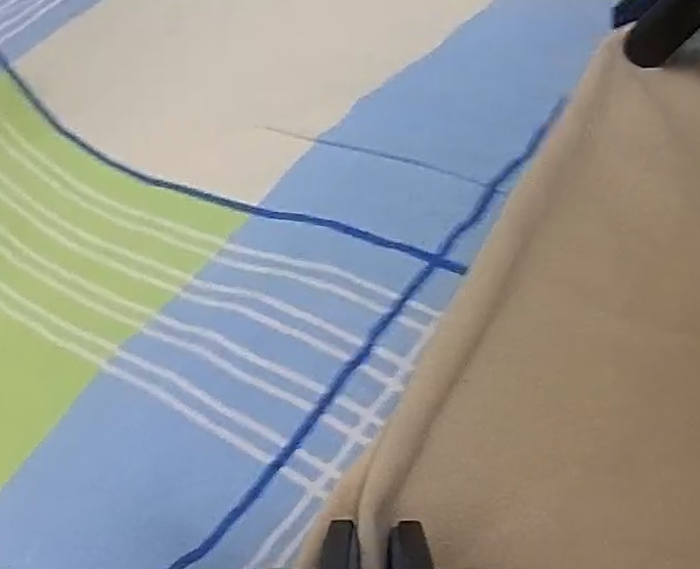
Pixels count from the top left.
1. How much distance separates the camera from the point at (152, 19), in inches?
Its depth is about 13 in.
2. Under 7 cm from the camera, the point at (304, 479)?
no
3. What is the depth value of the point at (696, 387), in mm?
Approximately 159 mm.
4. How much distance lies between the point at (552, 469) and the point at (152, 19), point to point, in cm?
The distance is about 27 cm.
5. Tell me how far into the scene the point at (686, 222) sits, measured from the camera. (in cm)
About 20 cm from the camera.
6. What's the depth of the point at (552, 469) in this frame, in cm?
It's roughly 15 cm from the lens.
